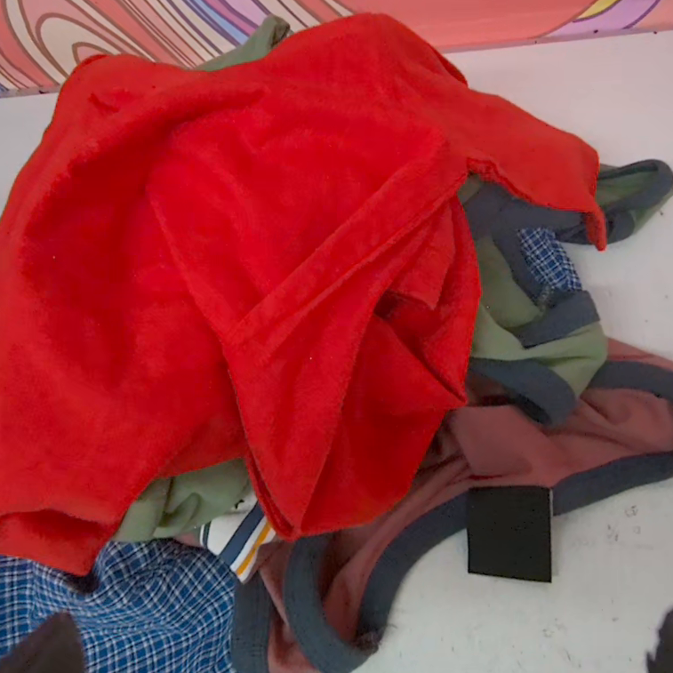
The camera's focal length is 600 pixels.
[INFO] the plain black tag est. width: 3.8 cm
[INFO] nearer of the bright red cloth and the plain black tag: the bright red cloth
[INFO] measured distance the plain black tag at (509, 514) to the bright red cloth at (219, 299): 16.3 cm
